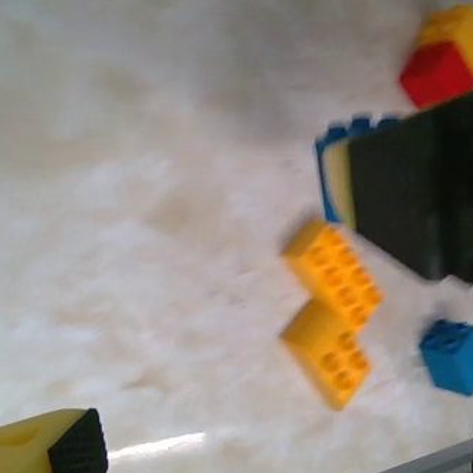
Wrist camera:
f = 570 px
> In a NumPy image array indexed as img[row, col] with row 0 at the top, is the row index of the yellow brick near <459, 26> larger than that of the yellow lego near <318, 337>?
No
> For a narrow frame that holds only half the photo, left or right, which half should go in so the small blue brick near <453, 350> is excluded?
Left
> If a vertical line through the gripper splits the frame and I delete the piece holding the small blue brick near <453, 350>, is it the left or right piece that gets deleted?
Right
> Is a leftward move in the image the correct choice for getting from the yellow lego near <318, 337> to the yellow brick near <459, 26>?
No
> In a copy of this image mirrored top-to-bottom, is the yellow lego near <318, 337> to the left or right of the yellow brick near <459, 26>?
Left
